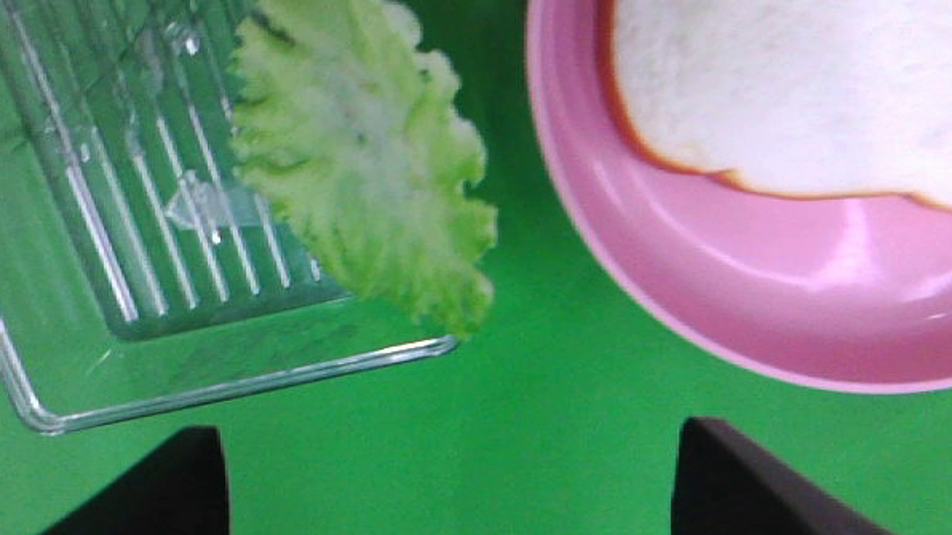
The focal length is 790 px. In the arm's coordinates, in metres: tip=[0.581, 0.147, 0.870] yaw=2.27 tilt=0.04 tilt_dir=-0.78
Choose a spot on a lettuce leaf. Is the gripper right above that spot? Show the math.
Lettuce leaf: at (352, 139)
Where the gripper would land: (454, 282)
Offset right in the image ≈ -0.031 m
Offset up in the image ≈ 0.025 m
Image right, in the arm's axes = (cos(yaw), sin(yaw)) = (cos(2.27), sin(2.27)) = (-0.644, 0.765)
Image up, in the arm's axes = (-sin(yaw), cos(yaw)) = (-0.765, -0.644)
Move = offset right · image right + offset up · image up = -0.031 · (-0.644, 0.765) + 0.025 · (-0.765, -0.644) = (0.001, -0.040) m
Goal = tip + move = (0.581, 0.147) + (0.001, -0.040) = (0.582, 0.107) m
Distance to move = √(0.001² + (-0.040)²) = 0.040 m
Lined up (within 0.02 m)? 0.040 ≥ 0.02, so no
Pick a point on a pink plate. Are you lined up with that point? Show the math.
Pink plate: at (831, 294)
Where the gripper would land: (454, 282)
Offset right in the image ≈ 0.120 m
Offset up in the image ≈ -0.022 m
Image right, in the arm's axes = (cos(yaw), sin(yaw)) = (cos(2.27), sin(2.27)) = (-0.644, 0.765)
Image up, in the arm's axes = (-sin(yaw), cos(yaw)) = (-0.765, -0.644)
Move = offset right · image right + offset up · image up = 0.120 · (-0.644, 0.765) + (-0.022) · (-0.765, -0.644) = (-0.060, 0.106) m
Goal = tip + move = (0.581, 0.147) + (-0.060, 0.106) = (0.521, 0.253) m
Distance to move = √((-0.060)² + 0.106²) = 0.122 m
Lined up (within 0.02 m)? 0.122 ≥ 0.02, so no
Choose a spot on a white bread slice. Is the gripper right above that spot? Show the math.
White bread slice: at (781, 59)
Where the gripper would land: (454, 282)
Offset right in the image ≈ 0.089 m
Offset up in the image ≈ 0.051 m
Image right, in the arm's axes = (cos(yaw), sin(yaw)) = (cos(2.27), sin(2.27)) = (-0.644, 0.765)
Image up, in the arm's axes = (-sin(yaw), cos(yaw)) = (-0.765, -0.644)
Move = offset right · image right + offset up · image up = 0.089 · (-0.644, 0.765) + 0.051 · (-0.765, -0.644) = (-0.096, 0.035) m
Goal = tip + move = (0.581, 0.147) + (-0.096, 0.035) = (0.485, 0.182) m
Distance to move = √((-0.096)² + 0.035²) = 0.102 m
Lined up (within 0.02 m)? 0.102 ≥ 0.02, so no
